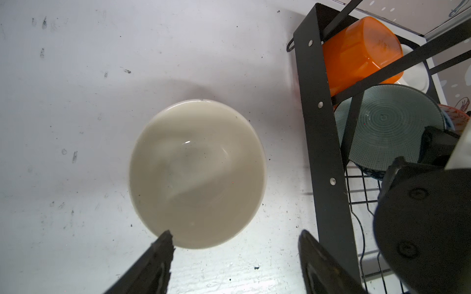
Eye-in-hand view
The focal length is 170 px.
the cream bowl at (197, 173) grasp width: 0.111m.
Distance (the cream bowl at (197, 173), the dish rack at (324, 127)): 0.171m.
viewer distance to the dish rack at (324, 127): 0.218m.
